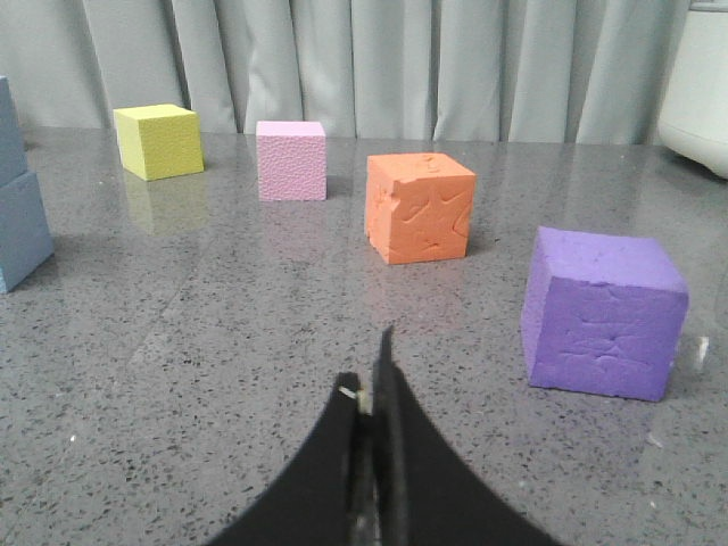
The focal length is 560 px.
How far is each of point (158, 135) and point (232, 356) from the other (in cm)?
33.0

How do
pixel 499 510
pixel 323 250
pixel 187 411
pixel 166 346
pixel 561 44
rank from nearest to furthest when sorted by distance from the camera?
pixel 499 510 < pixel 187 411 < pixel 166 346 < pixel 323 250 < pixel 561 44

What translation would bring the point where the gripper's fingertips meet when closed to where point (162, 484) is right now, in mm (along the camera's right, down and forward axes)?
(-76, 51, 93)

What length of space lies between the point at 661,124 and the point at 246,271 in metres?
0.525

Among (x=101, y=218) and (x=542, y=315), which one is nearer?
(x=542, y=315)

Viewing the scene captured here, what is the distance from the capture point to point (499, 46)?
69.7cm

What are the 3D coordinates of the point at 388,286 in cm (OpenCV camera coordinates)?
(1.8, 1.7, 35.7)

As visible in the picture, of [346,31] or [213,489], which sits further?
[346,31]

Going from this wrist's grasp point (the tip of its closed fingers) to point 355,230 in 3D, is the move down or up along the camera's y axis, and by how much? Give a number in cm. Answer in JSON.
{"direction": "up", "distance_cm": 5.5}

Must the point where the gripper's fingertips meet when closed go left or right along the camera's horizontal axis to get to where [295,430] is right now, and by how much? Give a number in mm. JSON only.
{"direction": "left", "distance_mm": 31}

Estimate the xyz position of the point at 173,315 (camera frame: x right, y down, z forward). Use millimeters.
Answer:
(-106, 32, 319)

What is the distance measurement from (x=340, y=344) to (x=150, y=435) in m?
0.103

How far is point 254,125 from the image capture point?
74.8 cm

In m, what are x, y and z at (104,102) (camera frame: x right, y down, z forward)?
(-0.338, -0.206, 0.743)

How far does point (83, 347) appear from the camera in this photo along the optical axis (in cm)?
28.8

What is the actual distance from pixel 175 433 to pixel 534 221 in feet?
1.129

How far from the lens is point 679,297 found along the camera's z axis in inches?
9.31

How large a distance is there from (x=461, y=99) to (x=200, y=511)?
0.627 meters

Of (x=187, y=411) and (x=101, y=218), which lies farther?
(x=101, y=218)

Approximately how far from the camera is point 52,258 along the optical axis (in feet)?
1.253

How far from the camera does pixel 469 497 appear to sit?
0.231 feet

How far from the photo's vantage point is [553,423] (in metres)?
0.244

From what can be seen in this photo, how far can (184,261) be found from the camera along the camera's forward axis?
38.5 cm

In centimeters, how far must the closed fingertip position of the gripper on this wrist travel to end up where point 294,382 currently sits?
15.5

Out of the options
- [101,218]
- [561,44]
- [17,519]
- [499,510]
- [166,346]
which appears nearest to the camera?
[499,510]

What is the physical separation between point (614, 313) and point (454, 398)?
0.080 meters

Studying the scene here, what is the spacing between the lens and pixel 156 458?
22.0cm
